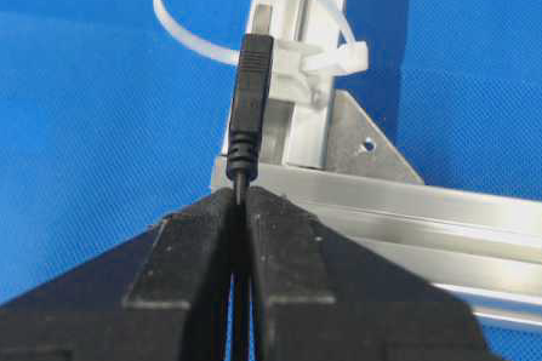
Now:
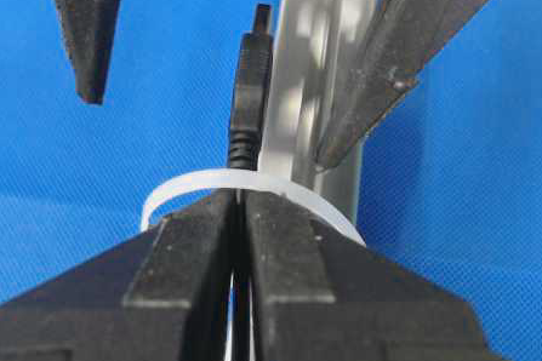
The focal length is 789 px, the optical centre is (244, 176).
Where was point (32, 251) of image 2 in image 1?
[64, 62]
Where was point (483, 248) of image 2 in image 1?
[461, 61]
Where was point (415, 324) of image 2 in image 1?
on the gripper
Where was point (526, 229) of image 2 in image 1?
[501, 46]
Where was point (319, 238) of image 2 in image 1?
on the gripper
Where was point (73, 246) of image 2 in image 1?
[100, 59]
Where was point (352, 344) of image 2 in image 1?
on the gripper
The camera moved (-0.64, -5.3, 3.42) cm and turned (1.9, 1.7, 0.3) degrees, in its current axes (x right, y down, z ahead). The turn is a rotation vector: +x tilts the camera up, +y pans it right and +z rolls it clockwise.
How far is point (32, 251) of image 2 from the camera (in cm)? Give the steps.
Same point in image 1: (64, 62)
Lens distortion: small
With the camera's turn undone = (64, 62) rotated by (-1.9, -1.7, -0.3) degrees = (39, 89)
Shift in y = 89 - 251 = -162 px
Pixels from centre = 89 - 176 = -87 px
Depth = (focal length * move down - pixels from centre * move ahead) / shift = (789 * (-5.3) - (-87) * 3.42) / (-162) = (-4181.7 - (-297.54)) / (-162) = -3884.16 / (-162) = 24.0 cm
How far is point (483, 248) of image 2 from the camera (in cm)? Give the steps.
Same point in image 1: (461, 61)
Lens distortion: small
With the camera's turn undone = (461, 61) rotated by (-1.9, -1.7, -0.3) degrees = (435, 87)
Shift in y = 87 - 248 = -161 px
Pixels from centre = 87 - 176 = -89 px
Depth = (focal length * move down - pixels from centre * move ahead) / shift = (789 * (-5.3) - (-89) * 3.42) / (-161) = (-4181.7 - (-304.38)) / (-161) = -3877.32 / (-161) = 24.1 cm
